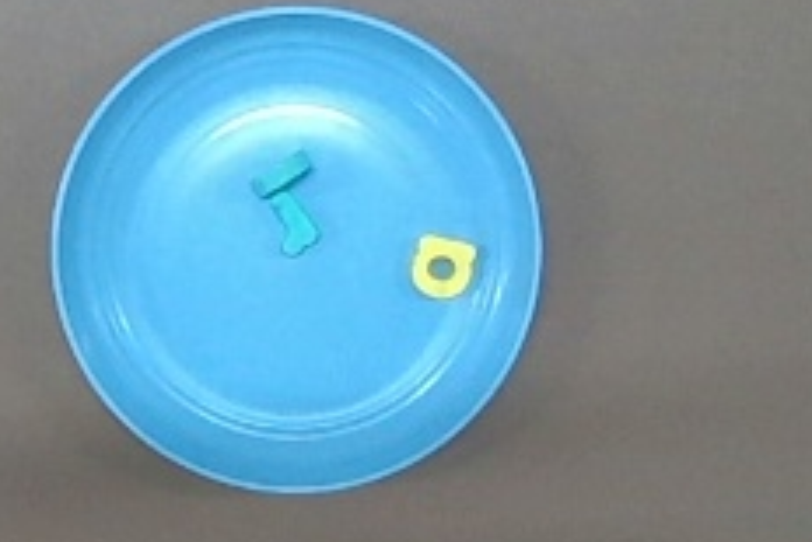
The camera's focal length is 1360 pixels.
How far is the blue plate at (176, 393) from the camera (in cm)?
54.8
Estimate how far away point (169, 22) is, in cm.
56.3
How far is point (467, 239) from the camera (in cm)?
56.3
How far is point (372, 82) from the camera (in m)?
0.555
